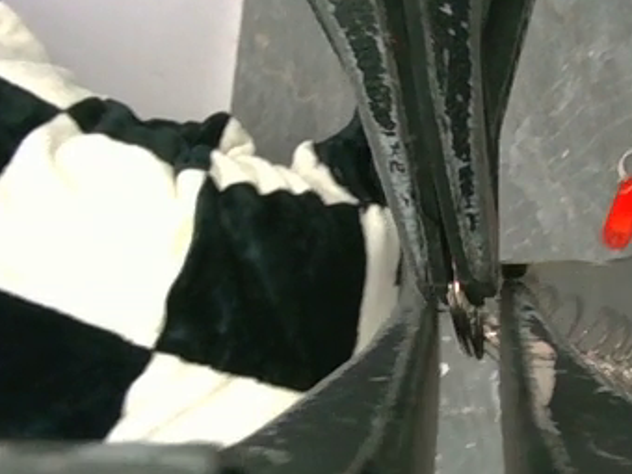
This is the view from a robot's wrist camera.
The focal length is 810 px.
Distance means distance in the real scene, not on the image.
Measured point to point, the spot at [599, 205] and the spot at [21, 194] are 0.401 metres apart.
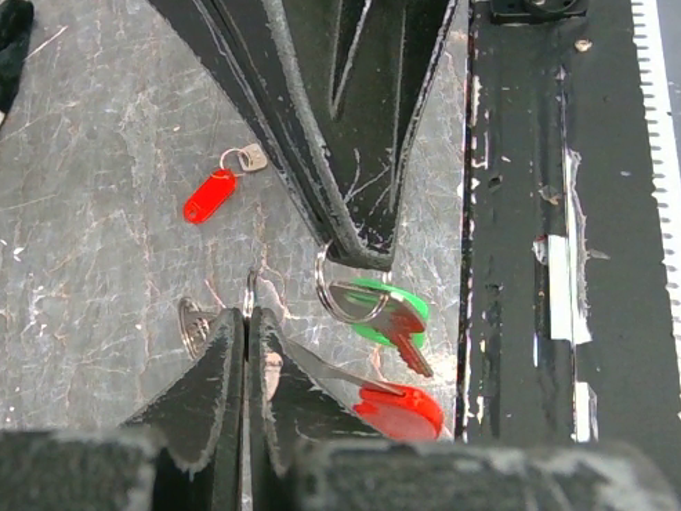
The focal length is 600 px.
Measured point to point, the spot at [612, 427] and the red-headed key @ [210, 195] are 0.294 metres apart.
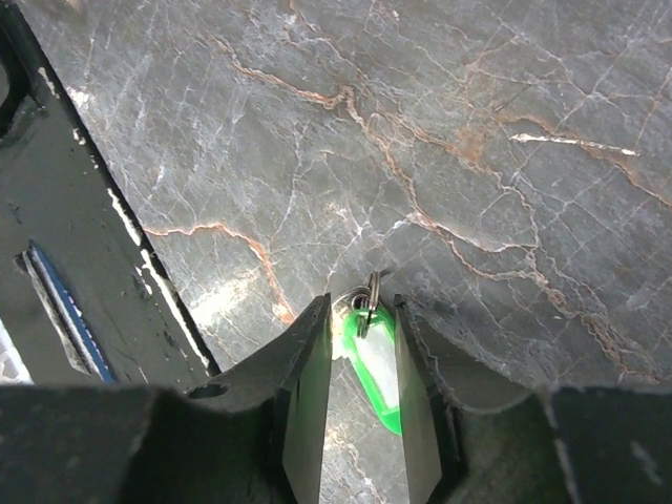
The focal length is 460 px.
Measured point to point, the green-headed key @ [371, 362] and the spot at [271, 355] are 0.073 metres apart.
